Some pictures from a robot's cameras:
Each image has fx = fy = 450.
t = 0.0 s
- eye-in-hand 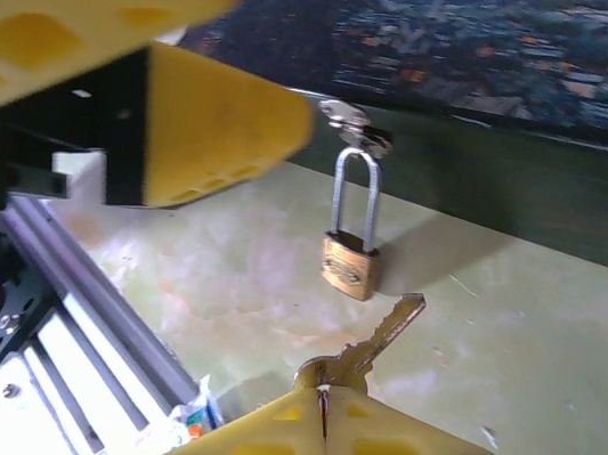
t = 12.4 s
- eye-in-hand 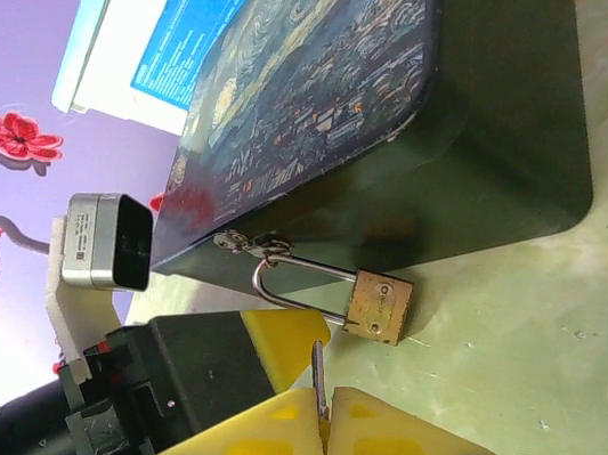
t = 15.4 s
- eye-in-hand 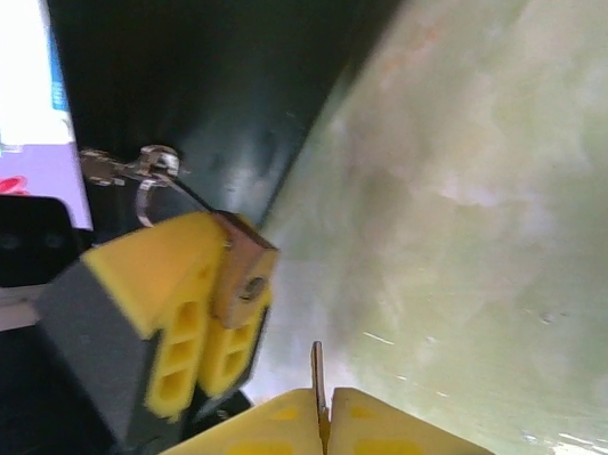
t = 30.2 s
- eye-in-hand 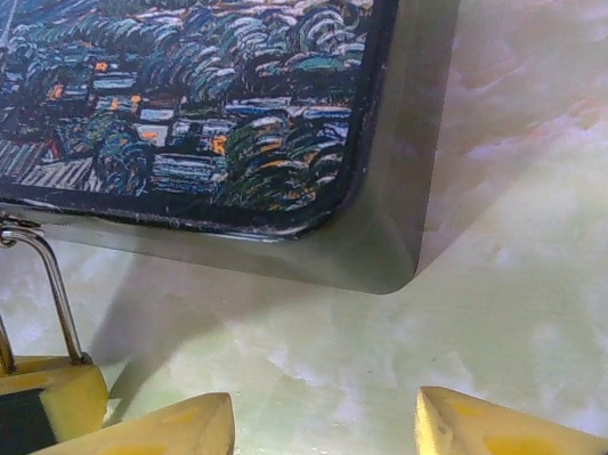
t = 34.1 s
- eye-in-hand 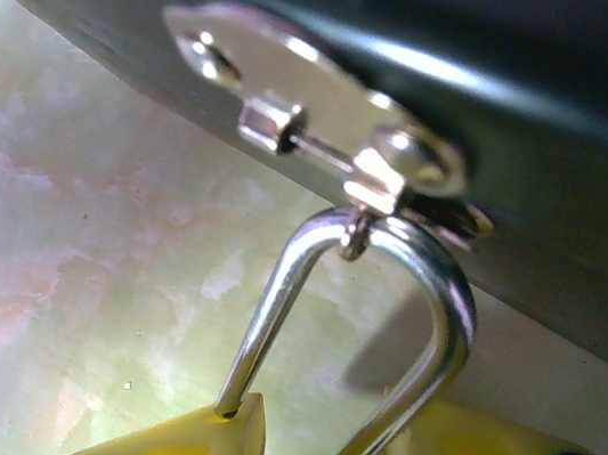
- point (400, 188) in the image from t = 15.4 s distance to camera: 0.153 m
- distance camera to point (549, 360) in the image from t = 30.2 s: 0.126 m
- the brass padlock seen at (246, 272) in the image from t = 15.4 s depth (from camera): 0.137 m
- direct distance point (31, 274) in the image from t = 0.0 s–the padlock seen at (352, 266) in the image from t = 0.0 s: 0.279 m
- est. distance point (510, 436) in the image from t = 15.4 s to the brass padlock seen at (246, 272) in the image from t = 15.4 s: 0.086 m
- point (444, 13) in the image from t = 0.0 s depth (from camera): 0.163 m
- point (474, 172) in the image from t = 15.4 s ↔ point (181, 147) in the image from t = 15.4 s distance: 0.104 m
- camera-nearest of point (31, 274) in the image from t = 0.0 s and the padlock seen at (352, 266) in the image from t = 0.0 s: the padlock seen at (352, 266) in the image from t = 0.0 s
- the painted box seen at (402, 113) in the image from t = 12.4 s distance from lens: 0.109 m
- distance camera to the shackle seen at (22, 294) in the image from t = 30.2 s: 0.213 m
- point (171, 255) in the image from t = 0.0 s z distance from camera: 0.300 m
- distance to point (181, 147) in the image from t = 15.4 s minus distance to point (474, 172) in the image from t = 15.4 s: 0.043 m
